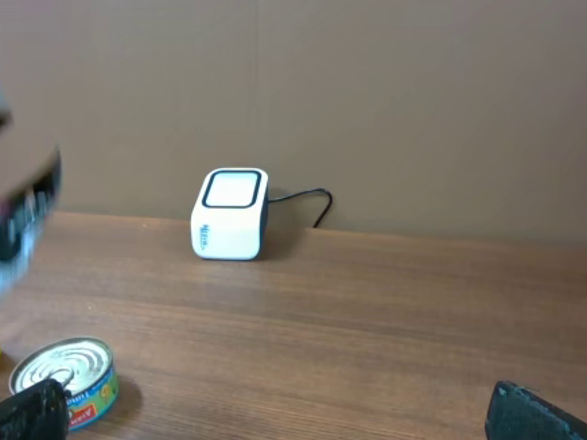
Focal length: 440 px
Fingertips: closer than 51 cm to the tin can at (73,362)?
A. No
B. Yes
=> B
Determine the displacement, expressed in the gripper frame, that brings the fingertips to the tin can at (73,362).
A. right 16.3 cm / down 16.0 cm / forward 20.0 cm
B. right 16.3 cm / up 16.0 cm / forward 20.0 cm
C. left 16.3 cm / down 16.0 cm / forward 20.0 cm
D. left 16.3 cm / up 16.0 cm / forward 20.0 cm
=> C
